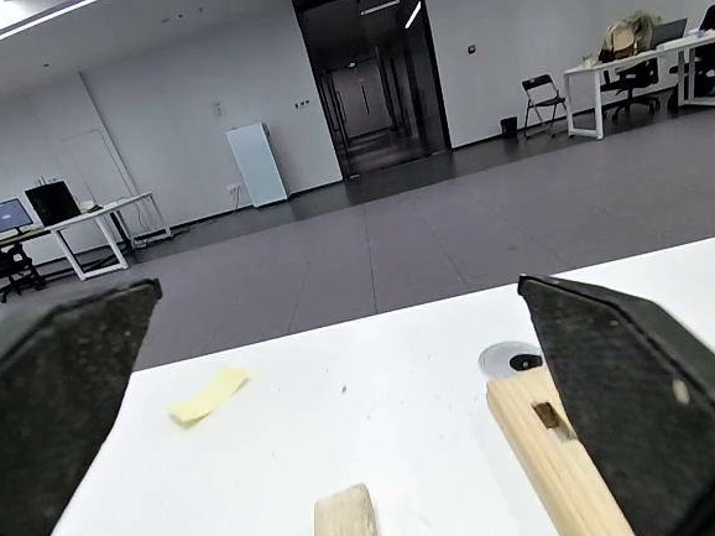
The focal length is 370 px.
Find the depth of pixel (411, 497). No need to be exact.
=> The camera is 26 cm from pixel (411, 497).
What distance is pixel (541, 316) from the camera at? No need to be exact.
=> Somewhere near 9 cm.
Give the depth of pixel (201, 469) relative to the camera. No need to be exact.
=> It's 34 cm away.
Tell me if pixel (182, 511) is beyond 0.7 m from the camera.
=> no
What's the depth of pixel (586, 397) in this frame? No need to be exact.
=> I'd say 7 cm.
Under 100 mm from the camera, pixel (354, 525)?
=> no
